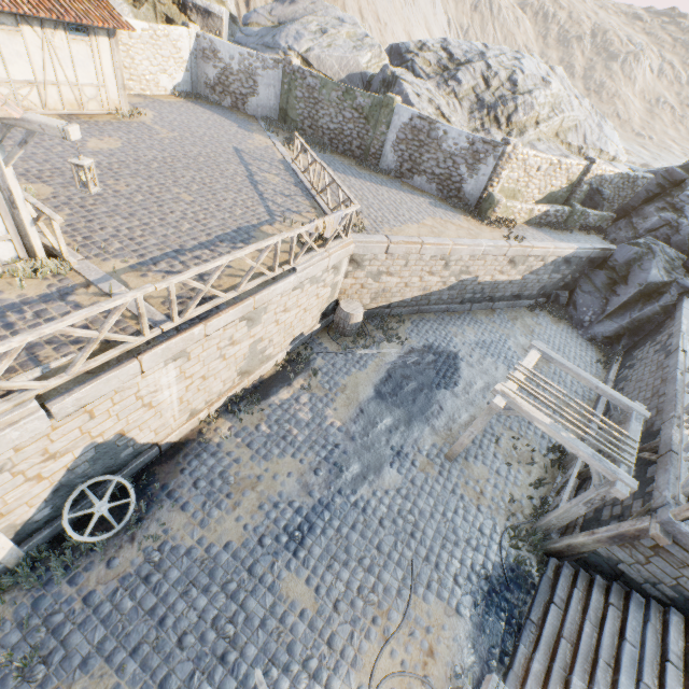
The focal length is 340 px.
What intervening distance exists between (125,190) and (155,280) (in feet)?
15.7

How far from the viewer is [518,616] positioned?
7.55 metres

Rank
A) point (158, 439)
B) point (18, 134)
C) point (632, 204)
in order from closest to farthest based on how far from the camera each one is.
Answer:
point (158, 439) < point (18, 134) < point (632, 204)

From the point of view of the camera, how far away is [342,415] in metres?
10.4

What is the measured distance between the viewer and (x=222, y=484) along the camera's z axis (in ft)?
26.5

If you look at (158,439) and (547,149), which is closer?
(158,439)

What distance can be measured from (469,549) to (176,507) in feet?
22.7

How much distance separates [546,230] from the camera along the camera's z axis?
1758 centimetres

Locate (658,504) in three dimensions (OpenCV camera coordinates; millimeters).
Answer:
(6138, 3127, 6738)

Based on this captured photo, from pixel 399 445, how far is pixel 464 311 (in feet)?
28.8

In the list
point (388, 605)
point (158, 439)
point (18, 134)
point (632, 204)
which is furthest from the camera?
point (632, 204)

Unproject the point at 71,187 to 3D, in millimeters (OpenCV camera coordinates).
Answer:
(-7730, -4437, 9758)

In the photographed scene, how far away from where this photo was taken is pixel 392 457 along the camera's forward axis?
31.9ft

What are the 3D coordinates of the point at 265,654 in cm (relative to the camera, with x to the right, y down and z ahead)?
(-142, 554, 617)

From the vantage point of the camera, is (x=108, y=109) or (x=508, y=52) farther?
(x=508, y=52)

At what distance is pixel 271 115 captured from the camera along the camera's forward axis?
2017 centimetres

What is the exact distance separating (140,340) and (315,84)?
59.4 ft

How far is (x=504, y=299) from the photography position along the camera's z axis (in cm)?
1730

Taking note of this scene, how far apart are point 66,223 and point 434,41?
26.8 m

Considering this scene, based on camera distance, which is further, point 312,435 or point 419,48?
point 419,48

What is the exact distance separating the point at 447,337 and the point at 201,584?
11.7 meters

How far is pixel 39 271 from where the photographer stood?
6.88 m

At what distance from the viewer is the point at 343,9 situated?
122 ft
